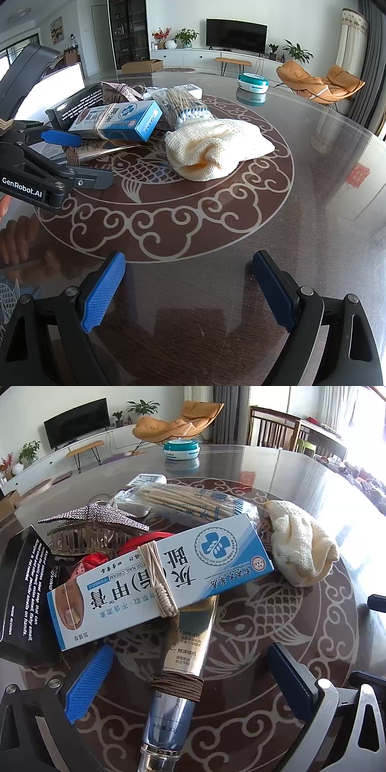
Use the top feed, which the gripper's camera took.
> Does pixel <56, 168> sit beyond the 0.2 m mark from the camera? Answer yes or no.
no
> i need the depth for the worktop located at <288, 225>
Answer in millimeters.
133 mm
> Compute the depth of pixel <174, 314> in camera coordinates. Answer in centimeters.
9.2 cm
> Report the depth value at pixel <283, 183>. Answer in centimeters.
16.3 cm
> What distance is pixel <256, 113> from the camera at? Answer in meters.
0.264 m
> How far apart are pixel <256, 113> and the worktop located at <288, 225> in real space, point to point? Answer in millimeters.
205 mm
